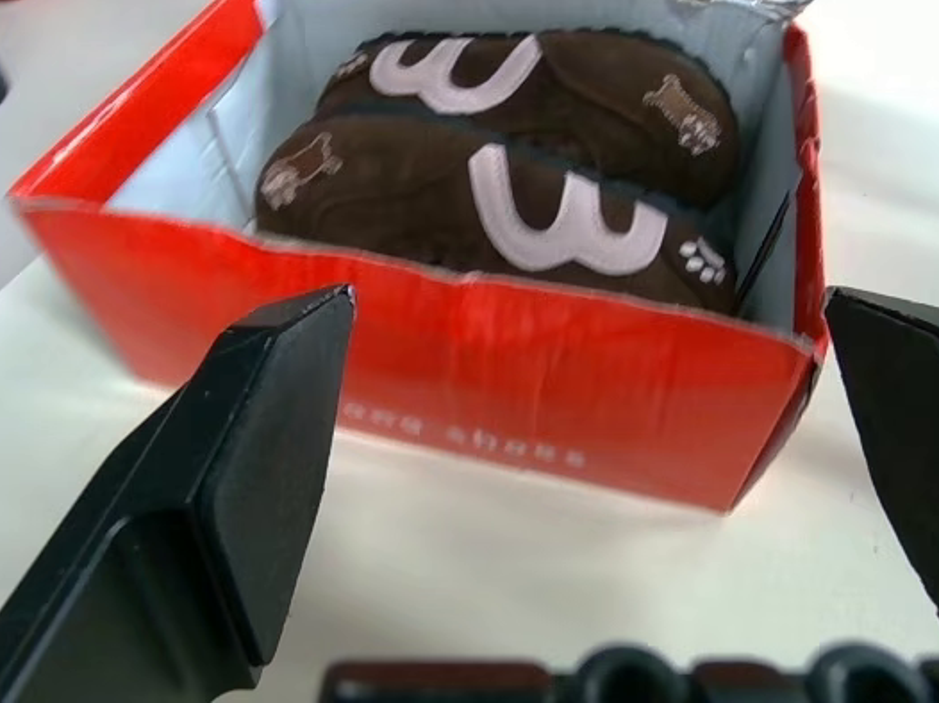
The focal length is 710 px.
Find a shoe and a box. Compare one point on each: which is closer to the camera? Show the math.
Shoe: at (623, 106), depth ~ 23.4 cm
Box: at (618, 391), depth ~ 17.4 cm
Compare the depths: 17.4 < 23.4
Closer to the camera: box
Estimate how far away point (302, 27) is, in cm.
25.9
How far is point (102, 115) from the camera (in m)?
0.180
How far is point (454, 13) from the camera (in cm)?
25.5
